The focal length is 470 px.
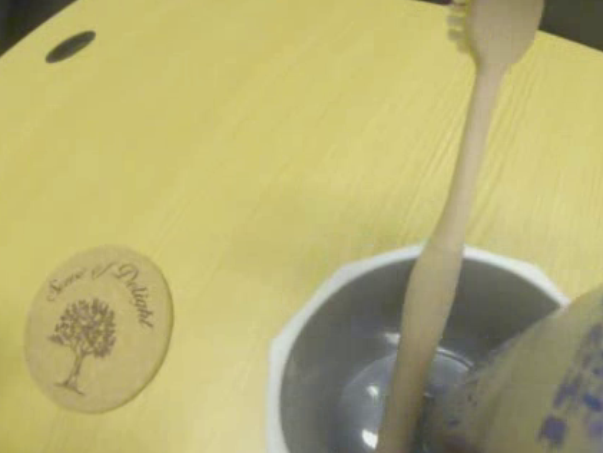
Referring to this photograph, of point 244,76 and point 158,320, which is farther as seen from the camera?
point 244,76

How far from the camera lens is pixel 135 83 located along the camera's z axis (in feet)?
1.091

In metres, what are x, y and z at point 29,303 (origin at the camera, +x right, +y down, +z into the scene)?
(-0.167, 0.042, 0.238)

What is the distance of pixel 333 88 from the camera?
0.960ft

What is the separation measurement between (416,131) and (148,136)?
17.2 cm

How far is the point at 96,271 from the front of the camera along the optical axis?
0.237m

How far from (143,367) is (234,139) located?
155mm

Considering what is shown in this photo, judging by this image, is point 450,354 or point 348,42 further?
point 348,42

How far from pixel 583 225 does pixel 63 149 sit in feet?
1.134

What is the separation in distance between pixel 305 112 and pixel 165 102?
106 mm

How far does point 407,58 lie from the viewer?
30.4 cm

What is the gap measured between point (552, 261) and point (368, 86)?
172mm

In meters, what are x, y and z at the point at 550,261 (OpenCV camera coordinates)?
(0.122, 0.017, 0.202)

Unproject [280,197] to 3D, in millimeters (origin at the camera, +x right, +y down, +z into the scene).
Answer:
(-12, -18, 247)

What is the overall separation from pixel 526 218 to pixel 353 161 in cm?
10.1

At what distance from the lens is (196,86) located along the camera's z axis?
1.033 feet

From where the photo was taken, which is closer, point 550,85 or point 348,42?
point 550,85

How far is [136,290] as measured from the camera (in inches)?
8.88

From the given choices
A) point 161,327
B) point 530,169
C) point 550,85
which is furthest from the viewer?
point 550,85

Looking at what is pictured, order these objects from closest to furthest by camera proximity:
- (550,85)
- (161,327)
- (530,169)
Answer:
(161,327)
(530,169)
(550,85)

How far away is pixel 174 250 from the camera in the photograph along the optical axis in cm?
23.9

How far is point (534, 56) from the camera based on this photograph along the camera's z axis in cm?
29.6

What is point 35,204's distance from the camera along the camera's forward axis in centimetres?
28.0
